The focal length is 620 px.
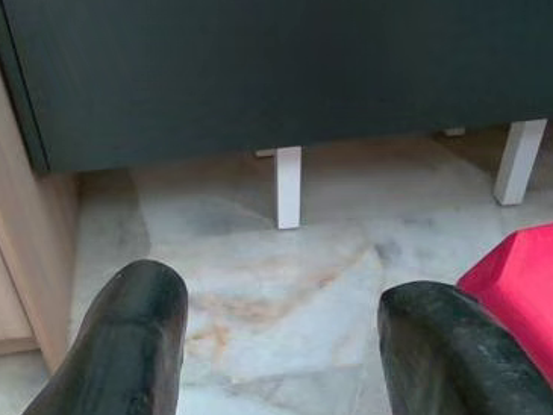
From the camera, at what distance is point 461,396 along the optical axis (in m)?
0.070

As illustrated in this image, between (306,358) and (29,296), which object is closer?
(29,296)

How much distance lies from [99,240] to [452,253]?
59.5 centimetres

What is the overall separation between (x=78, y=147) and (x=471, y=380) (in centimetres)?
78.8

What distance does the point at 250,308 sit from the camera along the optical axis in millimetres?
925

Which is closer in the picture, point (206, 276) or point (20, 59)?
point (20, 59)

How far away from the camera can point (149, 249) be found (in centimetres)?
103.2

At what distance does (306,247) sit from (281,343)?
21.3 centimetres

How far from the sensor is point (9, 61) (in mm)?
714

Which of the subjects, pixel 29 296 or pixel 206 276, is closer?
pixel 29 296

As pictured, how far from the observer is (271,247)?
103.6 cm

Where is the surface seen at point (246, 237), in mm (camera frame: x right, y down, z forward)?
(-55, 52, 1059)

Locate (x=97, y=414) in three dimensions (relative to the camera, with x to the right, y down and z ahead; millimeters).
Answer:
(-18, 21, 60)

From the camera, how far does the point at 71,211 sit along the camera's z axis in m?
1.016

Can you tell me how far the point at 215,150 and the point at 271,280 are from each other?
0.796 ft

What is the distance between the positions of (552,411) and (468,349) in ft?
0.041

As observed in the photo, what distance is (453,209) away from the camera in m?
1.116

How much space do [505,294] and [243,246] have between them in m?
0.737

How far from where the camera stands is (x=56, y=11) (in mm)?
696

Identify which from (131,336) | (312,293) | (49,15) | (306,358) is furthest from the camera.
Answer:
(312,293)

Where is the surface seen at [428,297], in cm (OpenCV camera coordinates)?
(2.3, 1.4, 9.4)

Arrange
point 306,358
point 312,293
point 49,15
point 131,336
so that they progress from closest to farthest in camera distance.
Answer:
point 131,336, point 49,15, point 306,358, point 312,293

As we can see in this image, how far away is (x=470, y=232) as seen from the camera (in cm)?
106.4
